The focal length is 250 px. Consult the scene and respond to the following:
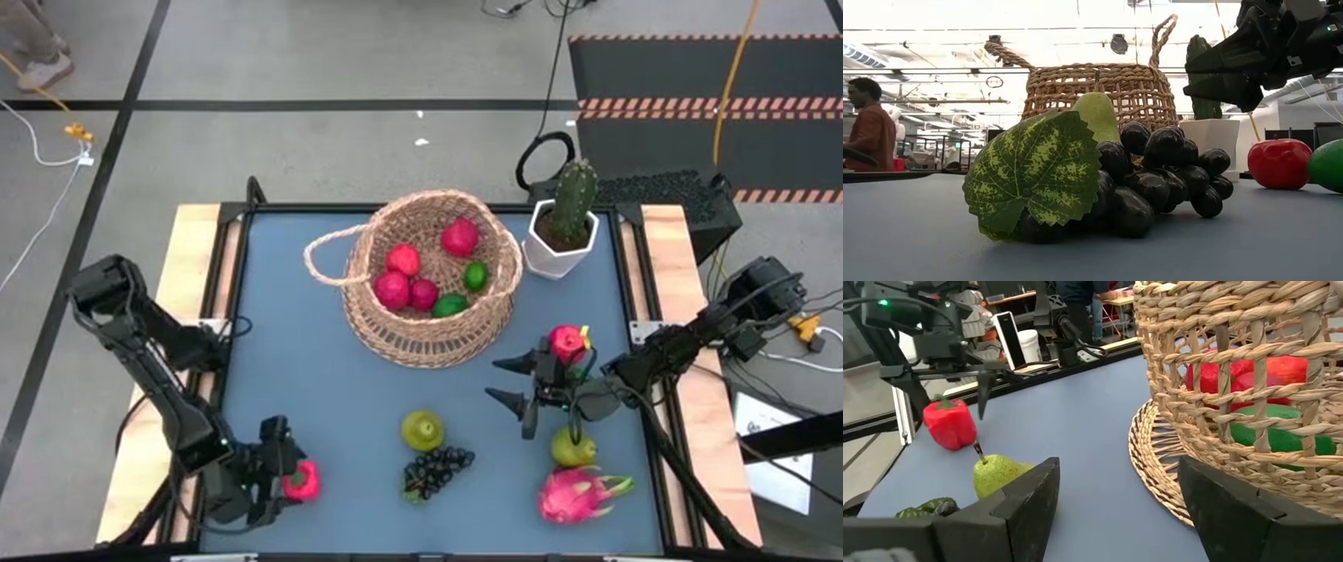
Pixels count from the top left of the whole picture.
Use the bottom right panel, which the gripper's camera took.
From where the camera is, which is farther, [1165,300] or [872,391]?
[872,391]

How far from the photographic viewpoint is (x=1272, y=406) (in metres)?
0.173

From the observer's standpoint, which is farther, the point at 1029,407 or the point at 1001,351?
the point at 1001,351

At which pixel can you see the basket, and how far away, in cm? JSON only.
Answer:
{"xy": [1242, 398], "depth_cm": 15.5}

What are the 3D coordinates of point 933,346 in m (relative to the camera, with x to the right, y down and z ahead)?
(-0.247, -0.118, 0.385)

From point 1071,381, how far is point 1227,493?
52.1 cm

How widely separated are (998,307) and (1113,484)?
3.655 meters

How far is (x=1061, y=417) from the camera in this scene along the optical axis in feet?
1.426

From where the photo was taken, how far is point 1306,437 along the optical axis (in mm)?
141

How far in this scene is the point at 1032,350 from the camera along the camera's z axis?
246.0 cm

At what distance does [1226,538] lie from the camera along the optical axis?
0.239 feet

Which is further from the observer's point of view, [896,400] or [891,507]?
[896,400]

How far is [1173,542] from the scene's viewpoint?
0.211 m

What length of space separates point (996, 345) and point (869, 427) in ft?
6.835

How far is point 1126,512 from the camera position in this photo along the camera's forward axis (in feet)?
0.806

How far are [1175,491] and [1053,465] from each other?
18.8 cm

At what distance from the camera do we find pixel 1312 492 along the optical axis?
176mm

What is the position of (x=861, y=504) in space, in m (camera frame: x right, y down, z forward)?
(-0.310, 0.109, 0.334)
